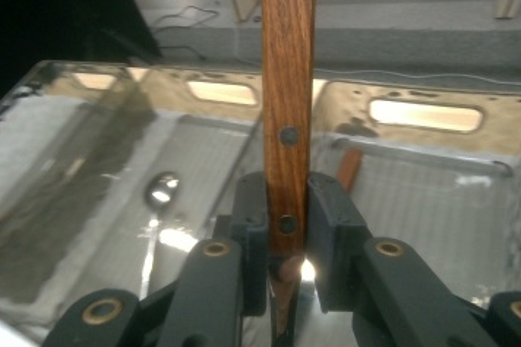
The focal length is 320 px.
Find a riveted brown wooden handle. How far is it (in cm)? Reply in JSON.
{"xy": [286, 123], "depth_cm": 8.0}
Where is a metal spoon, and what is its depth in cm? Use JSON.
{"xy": [161, 188], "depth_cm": 34.2}
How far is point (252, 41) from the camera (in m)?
1.522
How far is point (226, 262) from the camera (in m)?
0.064
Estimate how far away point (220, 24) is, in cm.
167.4
